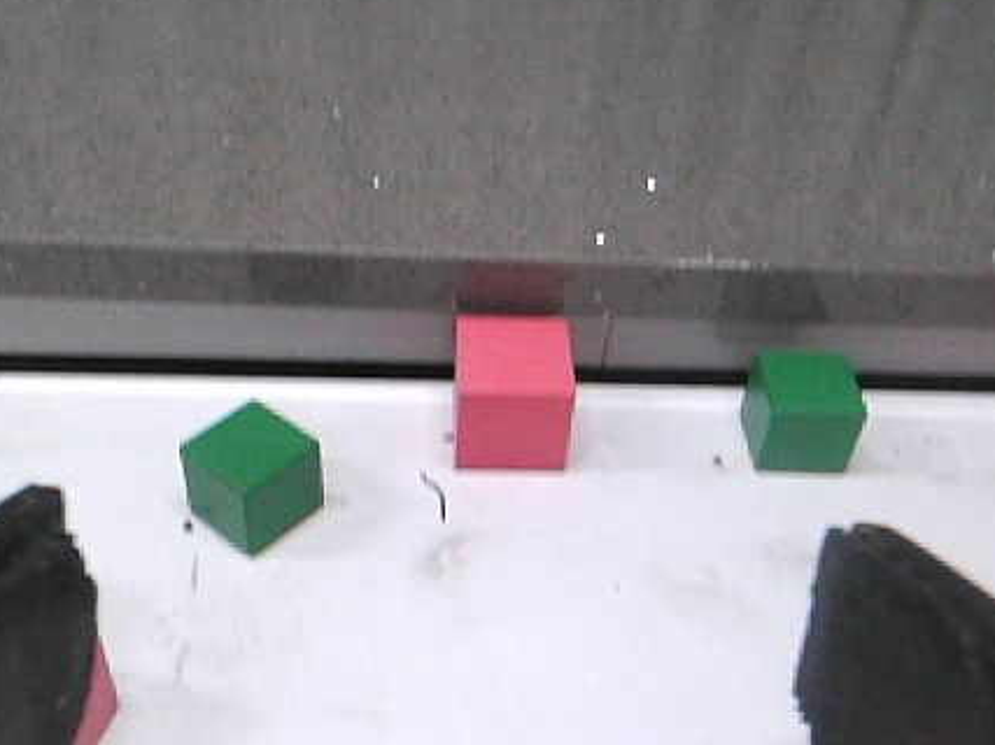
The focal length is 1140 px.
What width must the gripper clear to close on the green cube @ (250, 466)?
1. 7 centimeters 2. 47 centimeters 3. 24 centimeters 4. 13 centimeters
1
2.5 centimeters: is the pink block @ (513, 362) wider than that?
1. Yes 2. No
1
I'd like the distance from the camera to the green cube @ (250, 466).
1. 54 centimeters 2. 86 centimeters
1
